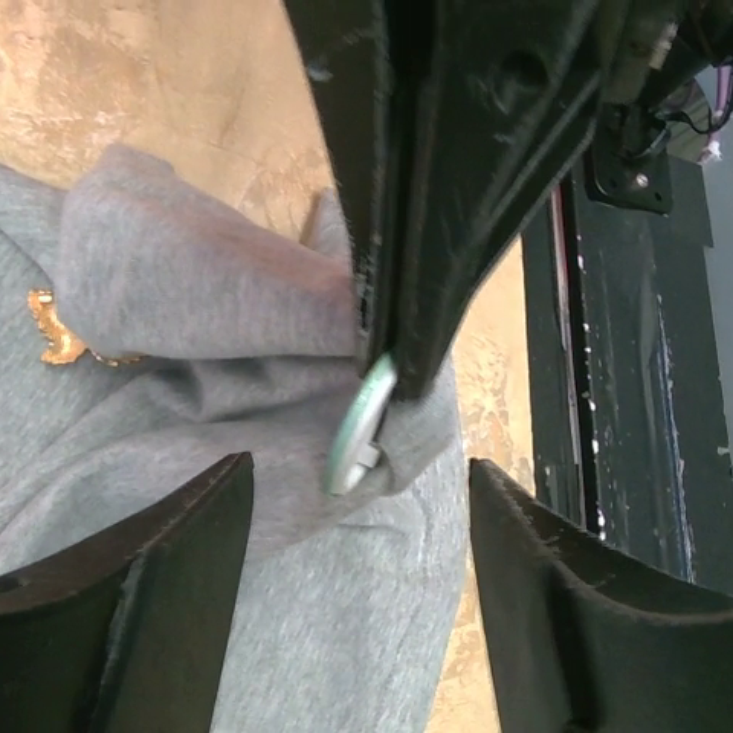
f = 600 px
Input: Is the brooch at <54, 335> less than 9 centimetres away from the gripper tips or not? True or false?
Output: False
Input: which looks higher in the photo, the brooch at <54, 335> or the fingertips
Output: The brooch at <54, 335>
